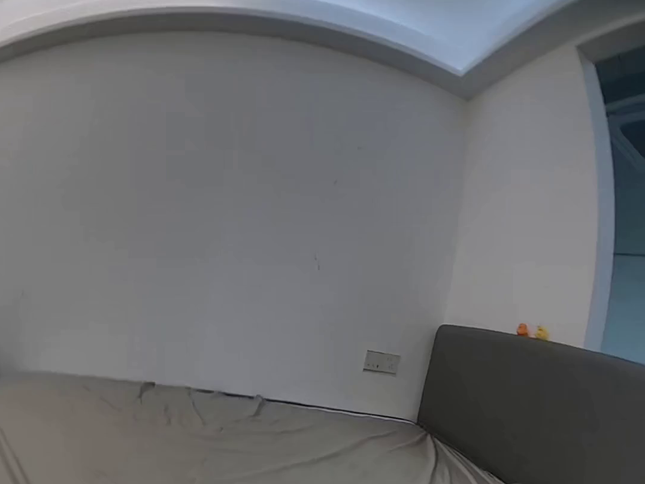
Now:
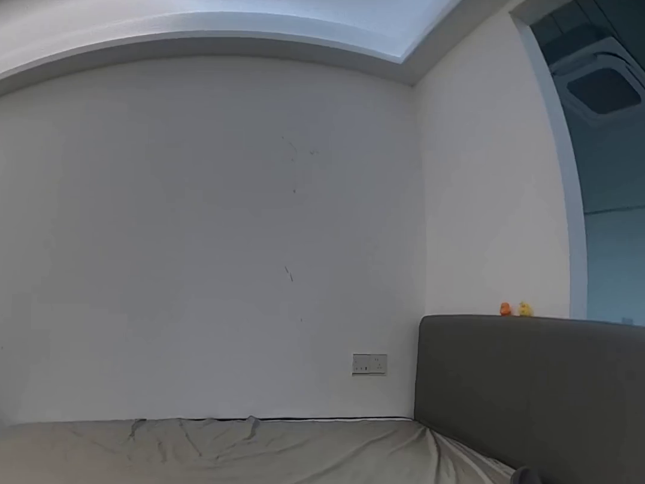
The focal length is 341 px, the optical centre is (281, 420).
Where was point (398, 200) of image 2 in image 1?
[433, 208]
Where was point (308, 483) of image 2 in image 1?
[306, 466]
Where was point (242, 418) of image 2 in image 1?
[249, 396]
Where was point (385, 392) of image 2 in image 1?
[393, 393]
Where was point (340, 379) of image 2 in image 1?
[350, 373]
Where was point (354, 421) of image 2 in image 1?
[358, 416]
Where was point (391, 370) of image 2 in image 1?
[401, 372]
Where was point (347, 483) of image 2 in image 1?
[344, 472]
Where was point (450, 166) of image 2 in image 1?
[489, 183]
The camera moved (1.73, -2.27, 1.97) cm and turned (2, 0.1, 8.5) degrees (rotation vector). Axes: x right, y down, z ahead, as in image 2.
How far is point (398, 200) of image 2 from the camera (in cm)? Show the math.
In image 1: (433, 208)
Lens distortion: too large to triangulate
Depth ≈ 135.9 cm
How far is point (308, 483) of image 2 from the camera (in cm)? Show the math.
In image 1: (306, 466)
Lens distortion: small
With the camera's turn undone = (306, 466) rotated by (-2, -0.1, -8.5) degrees = (313, 474)
Parallax in y = 474 − 483 = -9 px, too small to triangulate
Depth ≈ 91.7 cm
